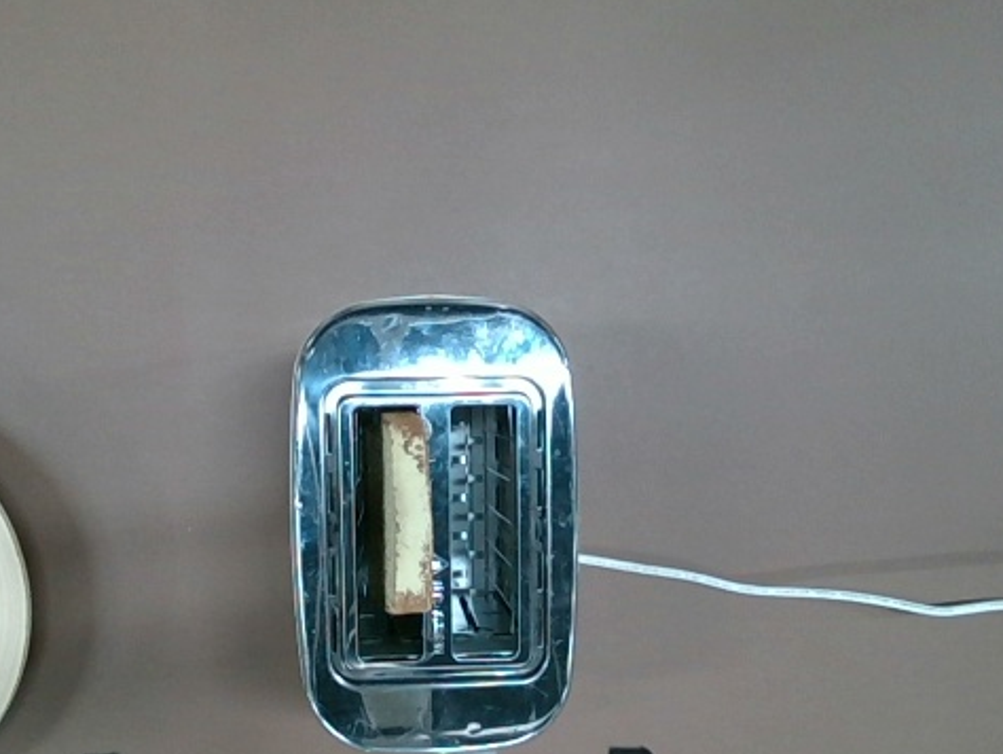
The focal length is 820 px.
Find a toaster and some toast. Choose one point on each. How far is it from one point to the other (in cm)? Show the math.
Toaster: pixel (432, 706), depth ≈ 45.3 cm
Toast: pixel (409, 509), depth ≈ 45.3 cm
Gap across the image ≈ 11.0 cm
Depth gap = 45.3 - 45.3 = 0.0 cm
Straight-line distance = √(gap across the image² + depth gap²) = √(11.0² + 0.0²) = 11.0 cm
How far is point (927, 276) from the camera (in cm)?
62.9
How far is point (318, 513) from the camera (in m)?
0.45
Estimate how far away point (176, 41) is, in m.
0.59
